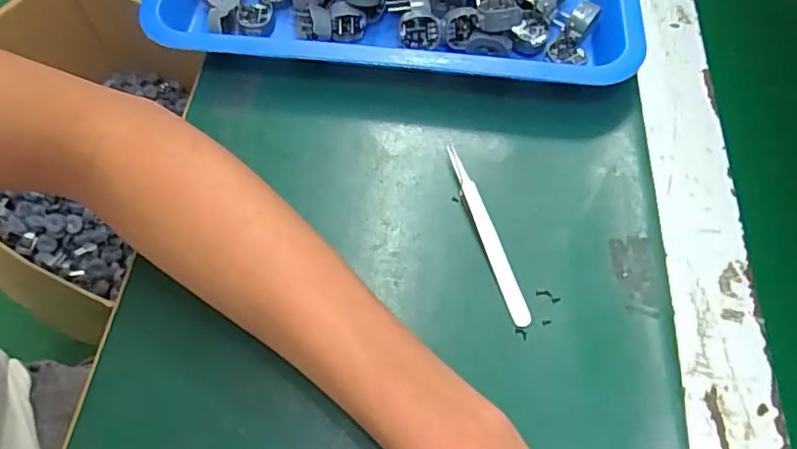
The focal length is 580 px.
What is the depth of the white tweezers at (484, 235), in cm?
32.8
